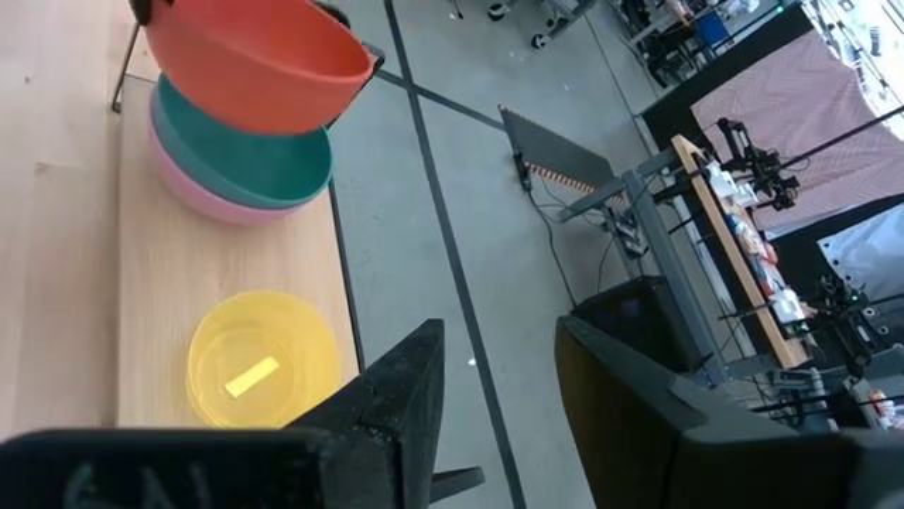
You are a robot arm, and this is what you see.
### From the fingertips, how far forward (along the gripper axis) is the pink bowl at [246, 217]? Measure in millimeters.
The forward distance from the fingertips along the gripper's pointing direction to the pink bowl at [246, 217] is 267 mm.

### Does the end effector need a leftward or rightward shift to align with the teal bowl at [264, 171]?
The lateral correction needed for the teal bowl at [264, 171] is to the left.

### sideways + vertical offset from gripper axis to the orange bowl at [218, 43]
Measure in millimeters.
Aligning the claw with the orange bowl at [218, 43] in the gripper's own frame takes 144 mm left and 80 mm up.

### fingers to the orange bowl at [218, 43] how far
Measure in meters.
The straight-line distance between the gripper tips and the orange bowl at [218, 43] is 0.247 m.

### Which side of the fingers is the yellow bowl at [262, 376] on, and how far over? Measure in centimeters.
The left/right displacement of the yellow bowl at [262, 376] relative to the tool tip is 17.3 cm left.

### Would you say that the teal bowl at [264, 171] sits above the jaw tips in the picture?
Yes.

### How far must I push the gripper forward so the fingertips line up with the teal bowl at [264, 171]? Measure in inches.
The along-axis distance from the fingertips to the teal bowl at [264, 171] works out to 13.2 in.

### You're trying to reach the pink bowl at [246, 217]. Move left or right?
To reach the pink bowl at [246, 217], the hand has to go left.

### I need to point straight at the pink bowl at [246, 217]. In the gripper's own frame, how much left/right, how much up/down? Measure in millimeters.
To line the gripper up with the pink bowl at [246, 217] in its own frame, it should move 183 mm left and 45 mm down.

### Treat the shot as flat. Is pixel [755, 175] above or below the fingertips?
In the shot, pixel [755, 175] is above the fingertips.

